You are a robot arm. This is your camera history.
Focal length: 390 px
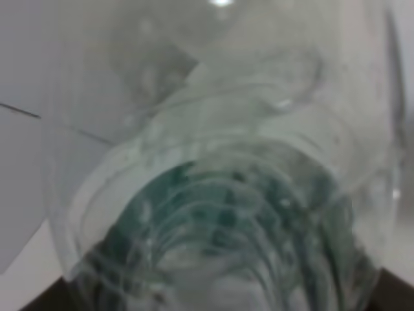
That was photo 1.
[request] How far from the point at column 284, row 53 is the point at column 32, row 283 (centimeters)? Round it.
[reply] 39
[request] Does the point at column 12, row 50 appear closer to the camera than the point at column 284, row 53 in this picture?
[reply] No
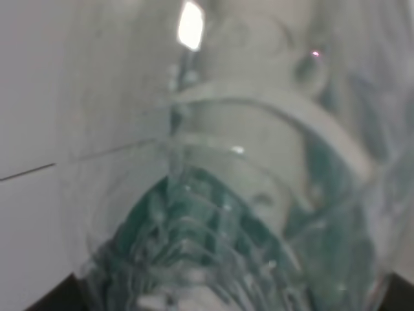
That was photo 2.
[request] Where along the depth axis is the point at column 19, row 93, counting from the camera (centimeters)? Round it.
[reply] 33
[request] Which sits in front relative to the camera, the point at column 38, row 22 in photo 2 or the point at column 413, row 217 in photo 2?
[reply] point at column 413, row 217 in photo 2
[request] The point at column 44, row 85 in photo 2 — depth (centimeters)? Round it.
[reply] 34
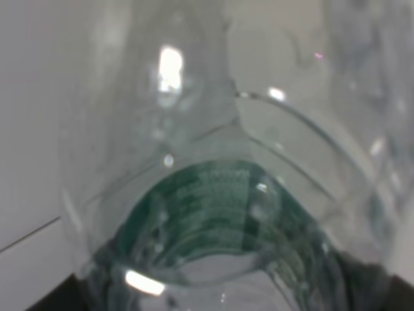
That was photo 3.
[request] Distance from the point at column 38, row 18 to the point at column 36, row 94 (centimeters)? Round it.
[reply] 6
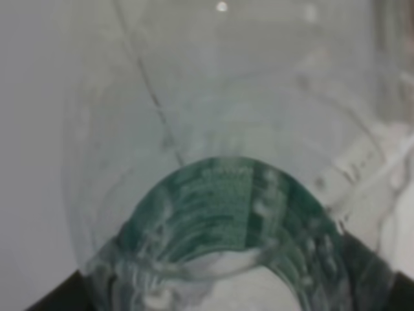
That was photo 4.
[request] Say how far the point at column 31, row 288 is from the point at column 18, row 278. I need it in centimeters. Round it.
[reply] 2
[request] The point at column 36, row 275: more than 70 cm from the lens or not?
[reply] No
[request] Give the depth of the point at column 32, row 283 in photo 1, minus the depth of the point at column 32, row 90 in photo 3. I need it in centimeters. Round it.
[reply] 13
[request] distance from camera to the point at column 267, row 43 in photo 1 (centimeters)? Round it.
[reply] 31
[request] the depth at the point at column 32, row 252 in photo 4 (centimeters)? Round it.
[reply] 40
